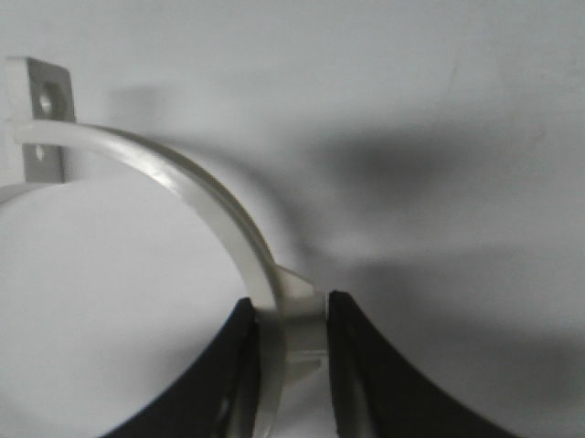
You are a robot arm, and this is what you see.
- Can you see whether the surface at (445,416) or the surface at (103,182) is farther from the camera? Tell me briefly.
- The surface at (103,182), by depth.
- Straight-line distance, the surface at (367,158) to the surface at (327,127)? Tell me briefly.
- Around 0.7 in, point to point.
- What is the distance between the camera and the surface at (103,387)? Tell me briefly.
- Close to 6.3 in.
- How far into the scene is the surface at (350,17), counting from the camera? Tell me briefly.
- Close to 6.2 in.
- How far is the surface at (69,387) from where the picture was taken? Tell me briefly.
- About 6.3 in from the camera.
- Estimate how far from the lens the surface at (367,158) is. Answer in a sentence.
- It's about 6.2 in away.
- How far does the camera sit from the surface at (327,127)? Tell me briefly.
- About 6.2 in from the camera.
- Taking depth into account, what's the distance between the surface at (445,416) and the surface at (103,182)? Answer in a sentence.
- That's roughly 5.1 in.
